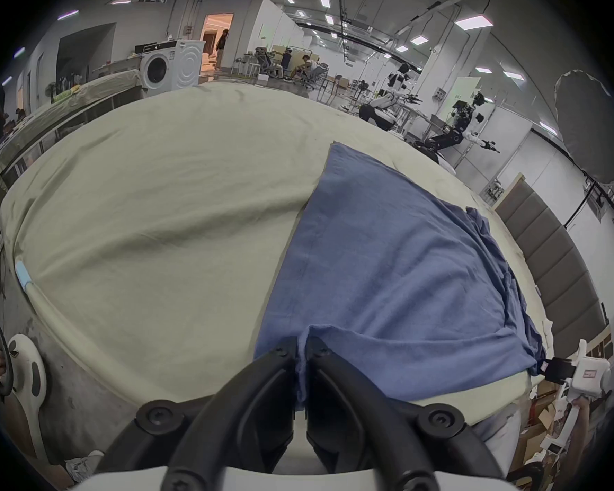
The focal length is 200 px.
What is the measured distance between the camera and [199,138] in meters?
0.260

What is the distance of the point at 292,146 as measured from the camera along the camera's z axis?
12.63 inches

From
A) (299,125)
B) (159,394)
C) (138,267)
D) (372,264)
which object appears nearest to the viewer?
(159,394)

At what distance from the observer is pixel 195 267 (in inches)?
5.25

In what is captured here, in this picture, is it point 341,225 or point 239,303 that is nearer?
point 239,303

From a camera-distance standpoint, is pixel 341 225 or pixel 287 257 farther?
pixel 341 225

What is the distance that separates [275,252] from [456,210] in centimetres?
46.2

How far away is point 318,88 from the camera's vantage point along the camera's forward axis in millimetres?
4992

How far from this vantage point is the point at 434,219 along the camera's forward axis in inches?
12.69

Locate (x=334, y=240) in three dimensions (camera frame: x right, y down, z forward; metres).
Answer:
(0.027, -0.005, 0.190)

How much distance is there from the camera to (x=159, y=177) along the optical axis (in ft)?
0.584

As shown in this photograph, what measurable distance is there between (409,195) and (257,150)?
0.936 ft

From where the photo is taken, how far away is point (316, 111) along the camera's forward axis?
24.49 inches

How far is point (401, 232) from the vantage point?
232 mm

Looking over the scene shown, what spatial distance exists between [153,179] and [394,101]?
4430 millimetres

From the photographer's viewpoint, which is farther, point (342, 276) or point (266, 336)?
point (342, 276)

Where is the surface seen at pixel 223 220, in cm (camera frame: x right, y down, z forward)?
(-7.6, -2.4, 16.9)

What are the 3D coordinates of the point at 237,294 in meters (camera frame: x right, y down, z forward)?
(-0.050, 0.035, 0.133)

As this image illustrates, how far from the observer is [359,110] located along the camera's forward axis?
10.906 ft

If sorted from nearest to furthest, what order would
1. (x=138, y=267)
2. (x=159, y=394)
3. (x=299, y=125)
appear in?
(x=159, y=394) < (x=138, y=267) < (x=299, y=125)

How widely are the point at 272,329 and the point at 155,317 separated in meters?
0.082

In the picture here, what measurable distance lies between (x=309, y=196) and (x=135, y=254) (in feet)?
0.630

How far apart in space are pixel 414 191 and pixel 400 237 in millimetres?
210
